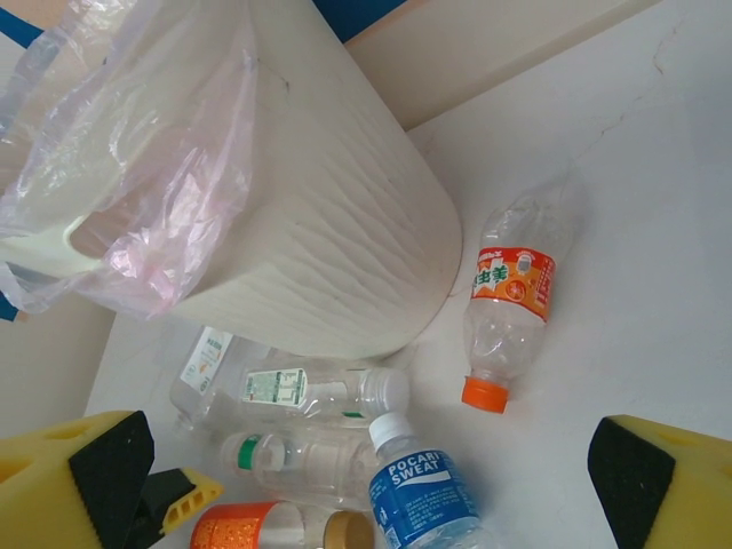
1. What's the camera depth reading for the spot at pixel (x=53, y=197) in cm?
19.9 centimetres
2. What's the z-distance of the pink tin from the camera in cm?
Pink tin not found
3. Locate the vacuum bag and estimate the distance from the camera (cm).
Not in the image
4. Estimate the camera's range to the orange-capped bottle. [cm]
30.0 centimetres
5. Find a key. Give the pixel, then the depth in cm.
Not found
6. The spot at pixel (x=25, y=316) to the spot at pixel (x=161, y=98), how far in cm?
74.7 centimetres
